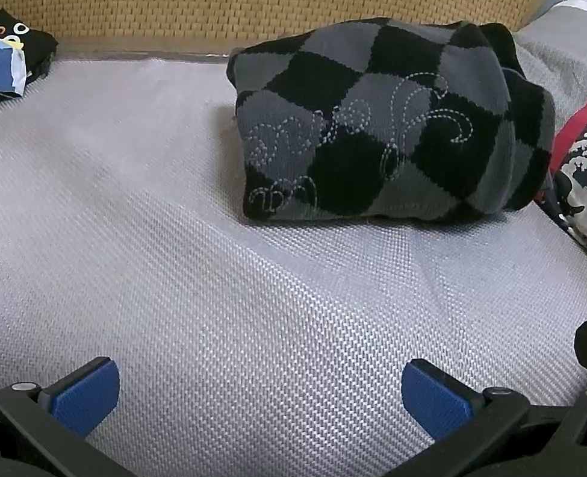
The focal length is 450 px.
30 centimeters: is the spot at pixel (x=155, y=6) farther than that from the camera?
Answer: Yes.
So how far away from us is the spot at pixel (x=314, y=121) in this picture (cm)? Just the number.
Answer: 32.7
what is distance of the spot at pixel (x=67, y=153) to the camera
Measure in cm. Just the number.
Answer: 40.8
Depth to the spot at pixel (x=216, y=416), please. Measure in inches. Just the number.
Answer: 9.4
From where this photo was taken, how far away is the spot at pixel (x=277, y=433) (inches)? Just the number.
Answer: 9.3
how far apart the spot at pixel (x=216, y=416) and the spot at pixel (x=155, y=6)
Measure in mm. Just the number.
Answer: 650
